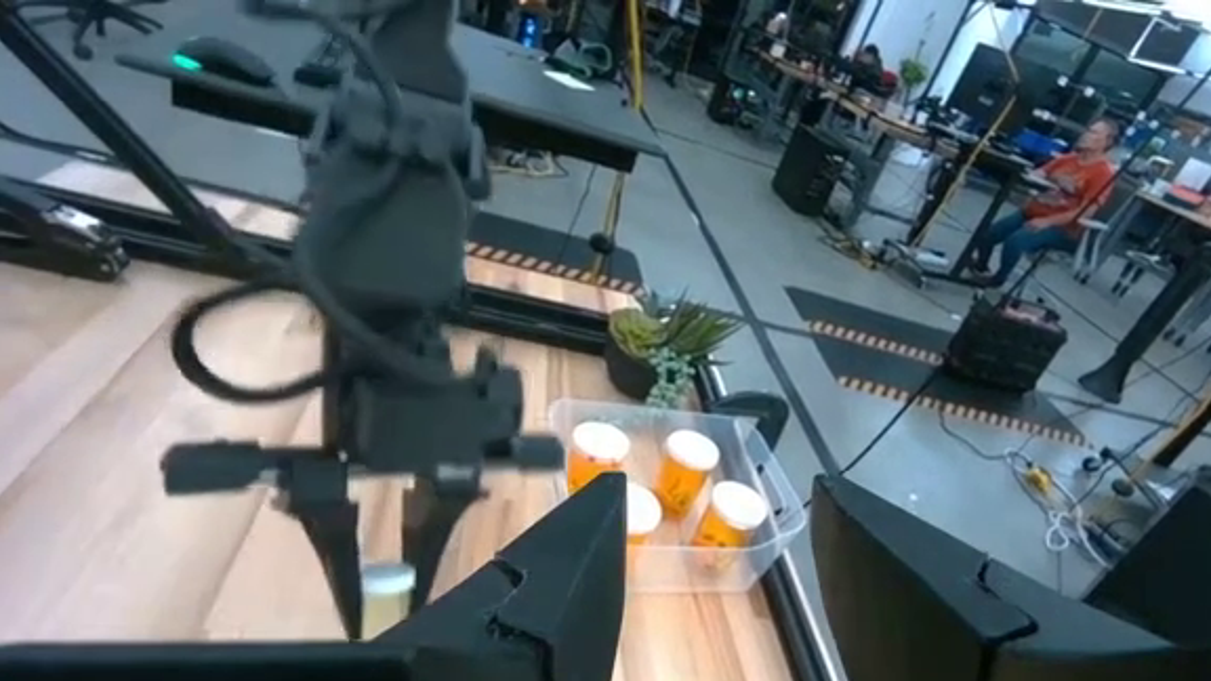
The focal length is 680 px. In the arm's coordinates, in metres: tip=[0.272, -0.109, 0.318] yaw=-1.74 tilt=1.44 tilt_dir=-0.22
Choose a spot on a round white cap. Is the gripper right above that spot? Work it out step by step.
Round white cap: at (741, 505)
Where the gripper would land: below the image
Gap right in the image ≈ 0.141 m
Gap up in the image ≈ 0.342 m
Image right, in the arm's axes = (cos(yaw), sin(yaw)) = (cos(-1.74), sin(-1.74)) = (-0.168, -0.986)
Image up, in the arm's axes = (-sin(yaw), cos(yaw)) = (0.986, -0.168)
Move = gap right · image right + gap up · image up = 0.141 · (-0.168, -0.986) + 0.342 · (0.986, -0.168) = (0.314, -0.196) m
Target = tip + move = (0.272, -0.109) + (0.314, -0.196) = (0.586, -0.305) m
Length of the move = √(0.314² + (-0.196)²) = 0.370 m
Lined up (within 0.02 m)? 0.370 ≥ 0.02, so no
